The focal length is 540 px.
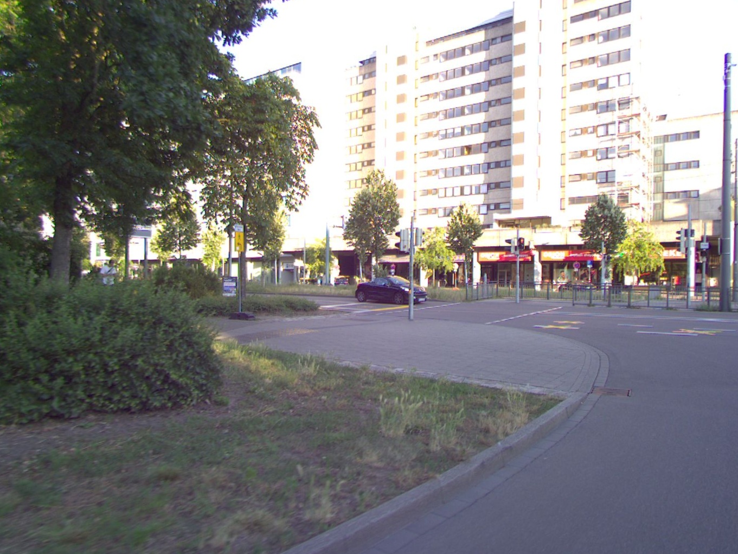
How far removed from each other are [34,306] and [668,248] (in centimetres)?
4945

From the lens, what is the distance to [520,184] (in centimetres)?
6950

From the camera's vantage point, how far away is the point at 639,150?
6562 centimetres

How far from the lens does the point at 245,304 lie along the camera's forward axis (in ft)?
60.8

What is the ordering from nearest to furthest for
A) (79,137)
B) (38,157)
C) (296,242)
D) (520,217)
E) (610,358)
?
1. (38,157)
2. (79,137)
3. (610,358)
4. (520,217)
5. (296,242)

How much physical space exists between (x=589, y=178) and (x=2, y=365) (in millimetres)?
70156

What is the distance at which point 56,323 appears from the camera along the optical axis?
492cm

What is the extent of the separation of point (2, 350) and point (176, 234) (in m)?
41.9

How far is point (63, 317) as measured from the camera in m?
5.57

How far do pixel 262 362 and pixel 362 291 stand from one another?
20300 mm

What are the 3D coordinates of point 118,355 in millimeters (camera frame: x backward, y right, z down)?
(-5112, -2423, 728)

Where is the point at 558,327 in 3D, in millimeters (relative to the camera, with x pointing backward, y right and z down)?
(-15735, 5435, 1396)

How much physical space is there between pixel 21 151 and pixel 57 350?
478 cm

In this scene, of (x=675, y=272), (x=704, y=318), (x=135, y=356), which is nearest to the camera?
(x=135, y=356)

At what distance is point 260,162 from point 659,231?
141 feet

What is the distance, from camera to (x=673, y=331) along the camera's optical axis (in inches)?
570

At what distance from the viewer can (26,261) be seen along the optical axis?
6.01m

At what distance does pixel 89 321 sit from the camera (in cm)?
526

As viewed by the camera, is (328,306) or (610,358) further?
(328,306)

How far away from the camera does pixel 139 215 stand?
2311 cm

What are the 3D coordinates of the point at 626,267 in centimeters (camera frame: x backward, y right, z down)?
(-4963, 2319, -85)

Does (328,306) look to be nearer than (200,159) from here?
No
